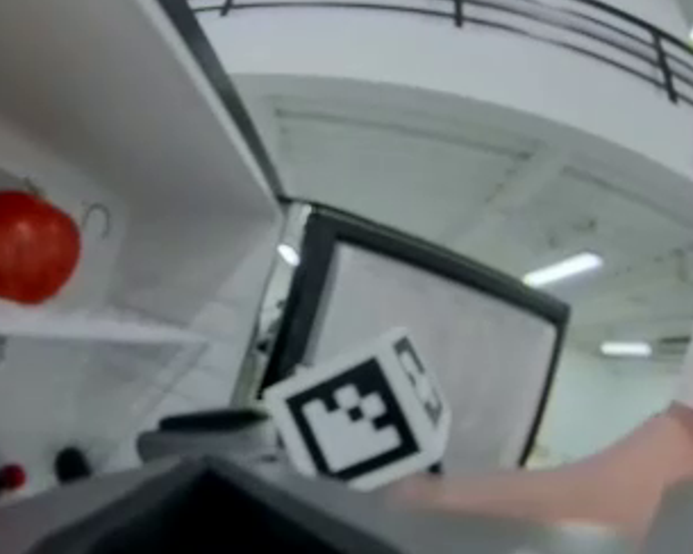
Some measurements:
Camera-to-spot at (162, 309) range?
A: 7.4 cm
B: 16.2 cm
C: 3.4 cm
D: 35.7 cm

D

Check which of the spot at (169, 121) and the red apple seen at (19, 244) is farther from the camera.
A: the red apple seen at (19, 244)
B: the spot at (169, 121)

B

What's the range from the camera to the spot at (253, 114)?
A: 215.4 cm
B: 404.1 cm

A

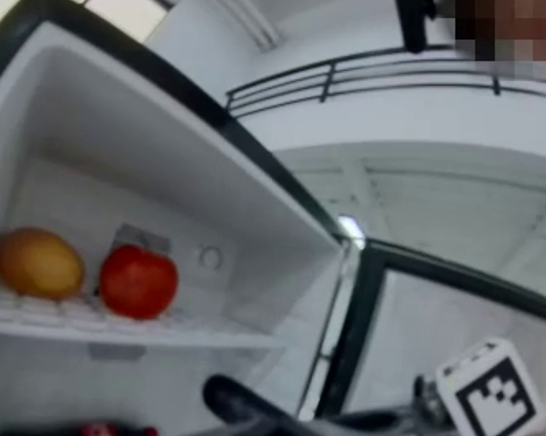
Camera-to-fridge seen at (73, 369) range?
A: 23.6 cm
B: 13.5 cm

A

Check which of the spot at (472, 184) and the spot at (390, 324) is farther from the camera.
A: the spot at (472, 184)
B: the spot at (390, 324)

A

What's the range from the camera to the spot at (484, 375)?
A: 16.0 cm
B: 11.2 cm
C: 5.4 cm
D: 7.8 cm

B

